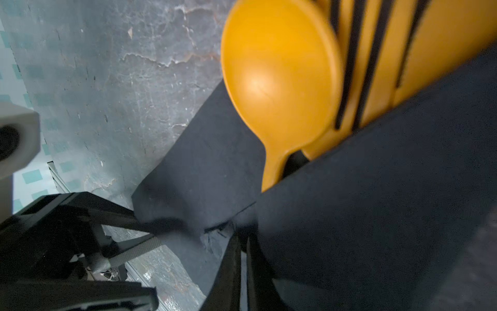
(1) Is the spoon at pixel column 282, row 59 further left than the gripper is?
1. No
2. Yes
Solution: 1.
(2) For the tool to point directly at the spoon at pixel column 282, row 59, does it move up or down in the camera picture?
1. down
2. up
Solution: 2.
